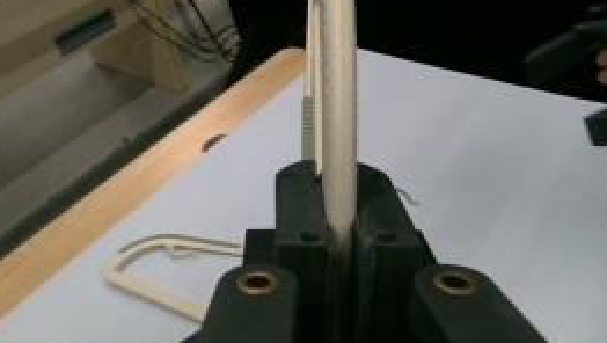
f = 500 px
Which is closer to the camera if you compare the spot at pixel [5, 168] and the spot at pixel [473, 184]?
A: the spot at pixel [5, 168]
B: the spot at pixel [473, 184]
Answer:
B
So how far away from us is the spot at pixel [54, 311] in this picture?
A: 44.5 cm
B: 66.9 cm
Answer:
A
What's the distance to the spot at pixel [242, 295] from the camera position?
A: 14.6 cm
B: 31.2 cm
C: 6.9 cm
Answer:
C
